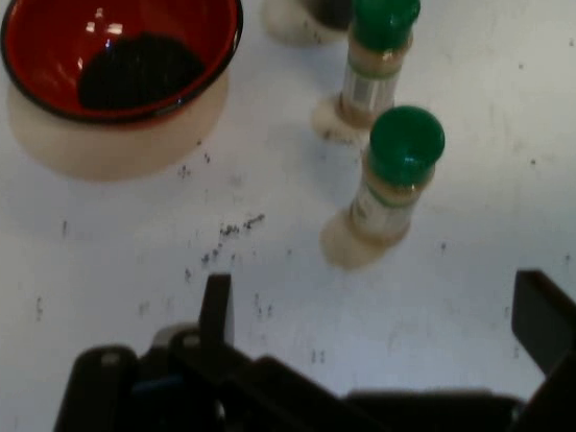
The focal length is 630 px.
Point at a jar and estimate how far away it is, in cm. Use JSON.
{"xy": [405, 147], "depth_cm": 31.0}
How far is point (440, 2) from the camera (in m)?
0.485
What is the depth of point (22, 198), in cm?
42.0
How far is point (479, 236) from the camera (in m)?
0.394
